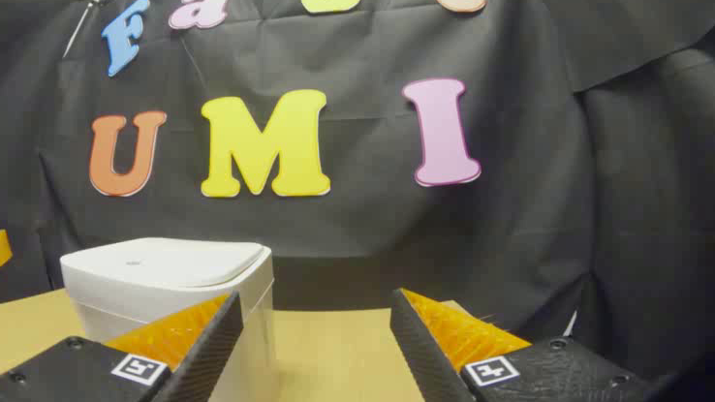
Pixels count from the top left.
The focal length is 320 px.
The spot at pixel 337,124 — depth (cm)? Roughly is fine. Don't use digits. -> Seventy-five centimetres.
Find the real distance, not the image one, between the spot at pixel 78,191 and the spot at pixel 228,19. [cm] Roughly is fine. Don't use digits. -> Eighty-three centimetres.
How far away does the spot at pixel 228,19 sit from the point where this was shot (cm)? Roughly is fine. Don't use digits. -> Seventy-five centimetres.
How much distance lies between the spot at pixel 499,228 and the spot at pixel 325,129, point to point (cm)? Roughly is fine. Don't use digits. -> Fifty-three centimetres.
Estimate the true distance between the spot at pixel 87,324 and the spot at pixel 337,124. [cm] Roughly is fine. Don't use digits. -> Seventy centimetres.
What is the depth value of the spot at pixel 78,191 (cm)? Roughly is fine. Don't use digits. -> Seventy-three centimetres.
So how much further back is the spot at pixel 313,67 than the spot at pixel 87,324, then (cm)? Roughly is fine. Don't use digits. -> Fifty-six centimetres.
